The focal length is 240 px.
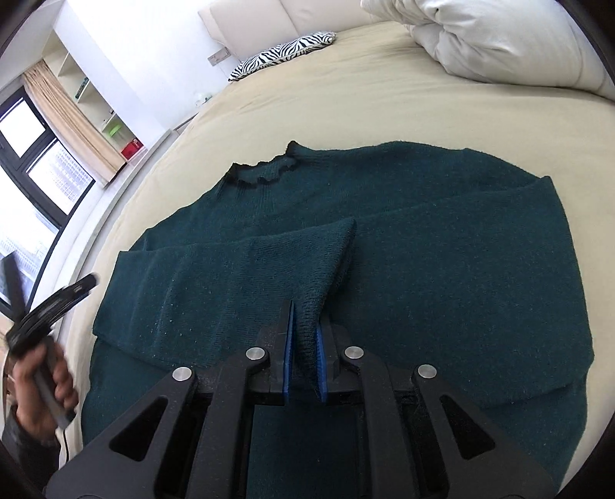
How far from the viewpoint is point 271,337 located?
9.3 centimetres

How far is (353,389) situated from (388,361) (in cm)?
5.7

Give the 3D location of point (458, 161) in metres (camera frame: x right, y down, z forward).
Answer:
(0.129, -0.070, 0.153)

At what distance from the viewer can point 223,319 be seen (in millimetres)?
170

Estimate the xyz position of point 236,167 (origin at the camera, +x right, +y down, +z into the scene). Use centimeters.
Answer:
(-8.1, -10.3, 28.7)

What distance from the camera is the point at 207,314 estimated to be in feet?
0.580

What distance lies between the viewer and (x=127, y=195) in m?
1.124

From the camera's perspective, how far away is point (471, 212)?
0.432ft

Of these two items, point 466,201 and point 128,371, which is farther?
point 128,371

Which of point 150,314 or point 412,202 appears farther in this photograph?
point 150,314

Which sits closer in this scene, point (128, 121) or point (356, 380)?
point (356, 380)

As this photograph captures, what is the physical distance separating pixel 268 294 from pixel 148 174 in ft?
2.204

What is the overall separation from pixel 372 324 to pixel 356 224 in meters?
0.071

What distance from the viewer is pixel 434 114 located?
0.226 m

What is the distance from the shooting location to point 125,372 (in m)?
0.186

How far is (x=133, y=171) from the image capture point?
116.5cm

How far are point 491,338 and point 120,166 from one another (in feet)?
8.200

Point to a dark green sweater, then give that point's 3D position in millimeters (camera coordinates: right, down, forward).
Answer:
(442, 246), at (89, -1, 130)

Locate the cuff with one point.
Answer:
(308,330)
